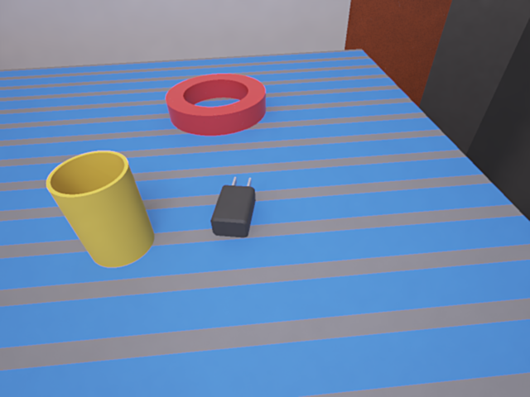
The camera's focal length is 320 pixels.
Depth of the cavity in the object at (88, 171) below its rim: 57 mm
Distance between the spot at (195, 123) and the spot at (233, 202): 140 mm
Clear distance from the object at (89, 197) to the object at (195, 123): 132 mm
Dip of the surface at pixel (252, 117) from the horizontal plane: 90°
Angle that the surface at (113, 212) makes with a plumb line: 0°
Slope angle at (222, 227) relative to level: 90°
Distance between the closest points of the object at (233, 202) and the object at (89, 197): 43 mm
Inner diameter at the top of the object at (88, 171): 42 mm
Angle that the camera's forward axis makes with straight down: 48°
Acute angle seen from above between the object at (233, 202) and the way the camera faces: 9°
